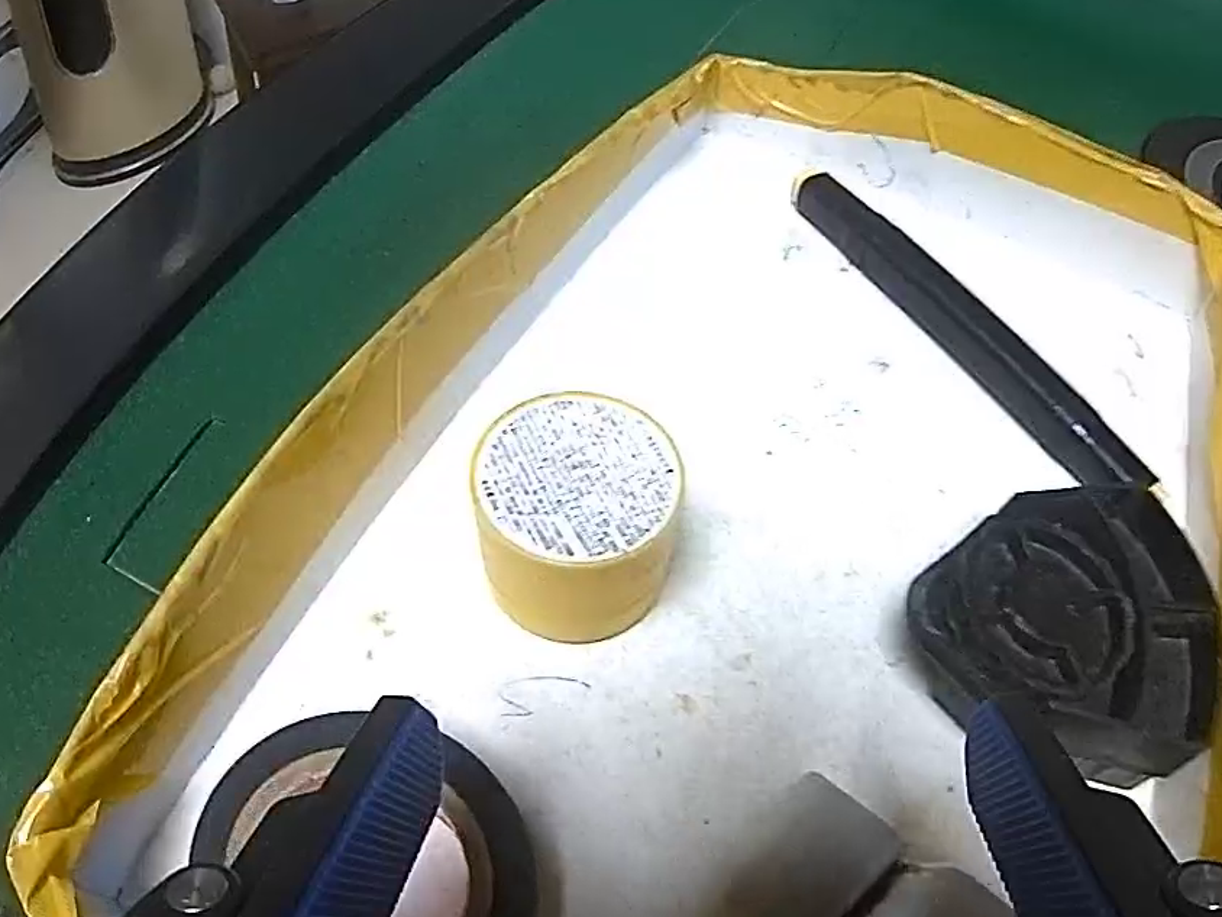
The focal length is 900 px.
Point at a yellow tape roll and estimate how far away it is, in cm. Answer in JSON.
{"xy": [579, 481], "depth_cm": 15.9}
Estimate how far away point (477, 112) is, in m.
0.295
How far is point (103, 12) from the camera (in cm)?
120.0
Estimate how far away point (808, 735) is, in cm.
17.0
